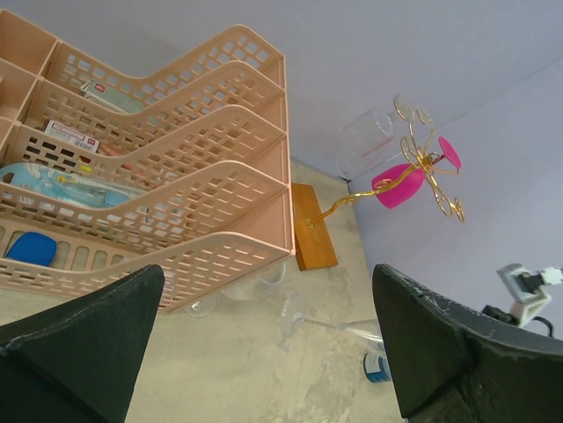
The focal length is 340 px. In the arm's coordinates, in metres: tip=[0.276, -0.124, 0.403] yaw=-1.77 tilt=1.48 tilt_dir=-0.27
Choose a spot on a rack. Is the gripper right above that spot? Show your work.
Rack: at (206, 145)
Where the gripper would land: (48, 387)
Offset right in the picture ≈ 0.042 m
Offset up in the picture ≈ 0.260 m
Picture right, in the arm's axes = (cos(yaw), sin(yaw)) = (cos(-1.77), sin(-1.77)) = (-0.198, -0.980)
Picture up, in the arm's axes = (-sin(yaw), cos(yaw)) = (0.980, -0.198)
Move = offset right · picture right + offset up · picture up = 0.042 · (-0.198, -0.980) + 0.260 · (0.980, -0.198) = (0.246, -0.093) m
New position = tip + move = (0.276, -0.124) + (0.246, -0.093) = (0.522, -0.217) m
Distance to move = √(0.246² + (-0.093)²) = 0.263 m
Lined up (within 0.02 m)? 0.263 ≥ 0.02, so no
